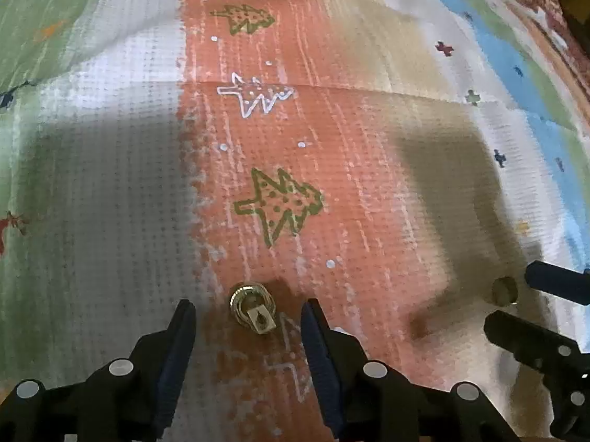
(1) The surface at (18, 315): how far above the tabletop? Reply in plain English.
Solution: Measured up from the tabletop, the surface at (18, 315) is at 0.000 m.
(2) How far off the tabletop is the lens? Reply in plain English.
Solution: The lens's height over the tabletop is 0.134 m.
